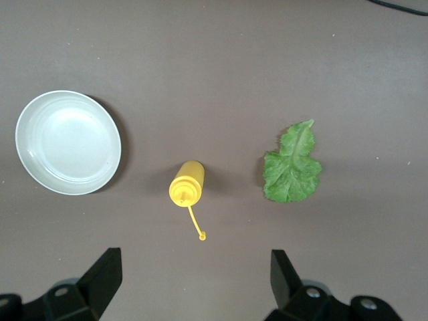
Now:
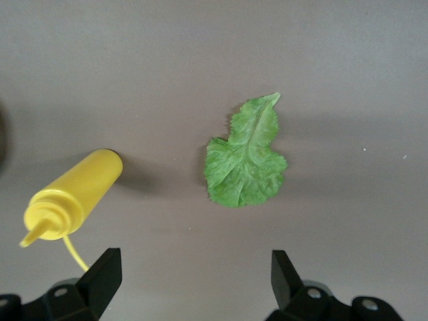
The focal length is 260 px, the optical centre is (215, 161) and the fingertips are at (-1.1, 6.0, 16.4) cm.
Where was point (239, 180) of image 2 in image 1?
[287, 181]
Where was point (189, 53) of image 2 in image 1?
[251, 95]
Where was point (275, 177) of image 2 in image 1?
[312, 179]
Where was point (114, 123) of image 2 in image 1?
[201, 143]
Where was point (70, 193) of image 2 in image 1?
[194, 178]
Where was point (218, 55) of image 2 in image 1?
[270, 96]
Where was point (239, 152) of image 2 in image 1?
[286, 160]
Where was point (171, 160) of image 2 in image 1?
[238, 168]
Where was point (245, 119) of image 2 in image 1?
[290, 137]
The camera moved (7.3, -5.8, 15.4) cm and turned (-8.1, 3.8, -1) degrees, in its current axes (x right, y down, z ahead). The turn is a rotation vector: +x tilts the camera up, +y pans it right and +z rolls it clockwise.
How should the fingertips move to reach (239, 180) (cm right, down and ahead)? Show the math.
Same point in image 1: (287, 181)
Lens distortion: small
Without the rotation = (287, 181) rotated by (8.1, -3.8, 1) degrees = (269, 145)
Shift in y = 145 - 180 = -35 px
Pixels from centre = 145 - 161 = -16 px
Depth = (focal length * move down - pixels from centre * move ahead) / shift = (260 * (-5.8) - (-16) * 15.4) / (-35) = (-1508 - (-246.4)) / (-35) = -1261.6 / (-35) = 36.0 cm
Right of the camera = (x - centre x) * depth / focal length = (239 - 215) * 36.0 / 260 = 3.3 cm
Down from the camera = (y - centre y) * depth / focal length = (180 - 161) * 36.0 / 260 = 2.6 cm
Offset = (right, down, depth) - fingertips = (3.3, 2.6, 36.0) - (-1.1, 6.0, 16.4) = (4.4, -3.4, 19.6) cm
Between the fingers? no
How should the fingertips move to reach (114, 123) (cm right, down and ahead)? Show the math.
Same point in image 1: (201, 143)
Lens distortion: small
Without the rotation = (201, 143) rotated by (8.1, -3.8, 1) degrees = (184, 105)
Shift in x = 184 - 114 = 70 px
Pixels from centre = 184 - 215 = -31 px
Depth = (focal length * move right - pixels from centre * move ahead) / shift = (260 * 7.3 - (-31) * 15.4) / 70 = (1898 - (-477.4)) / 70 = 2375.4 / 70 = 33.9 cm
Right of the camera = (x - centre x) * depth / focal length = (114 - 215) * 33.9 / 260 = -13.2 cm
Down from the camera = (y - centre y) * depth / focal length = (123 - 161) * 33.9 / 260 = -5.0 cm
Offset = (right, down, depth) - fingertips = (-13.2, -5.0, 33.9) - (-1.1, 6.0, 16.4) = (-12.1, -11.0, 17.5) cm
Between the fingers? no
